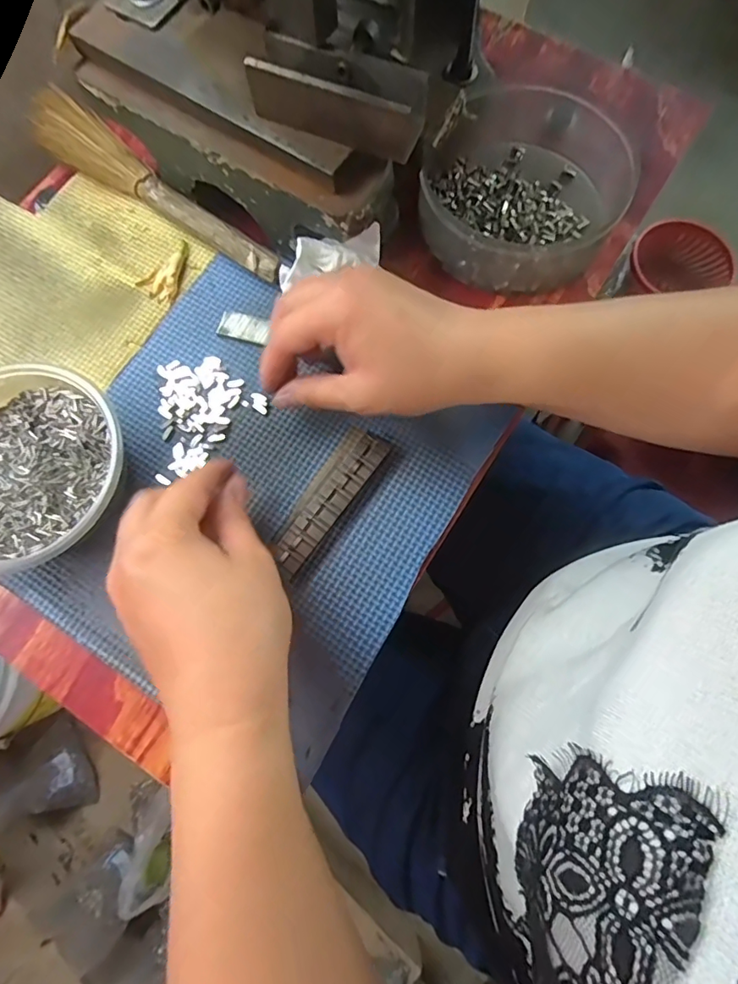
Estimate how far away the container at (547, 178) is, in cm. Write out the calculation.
Edge pixels: (419, 185), (637, 185)
True size parallel to the image plane ~ 15.0 cm
Size in the image = 637 - 419 = 218 px
Focal length ~ 500 px
Distance = focal length * true size / size in the image = 500 * 15.0 / 218 = 34.4 cm
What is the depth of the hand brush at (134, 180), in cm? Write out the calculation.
Edge pixels: (34, 96), (273, 283)
True size parallel to the image plane ~ 21.2 cm
Size in the image = sqrt((273 - 34)**2 + (283 - 96)**2) = 303 px
Distance = focal length * true size / size in the image = 500 * 21.2 / 303 = 35.0 cm
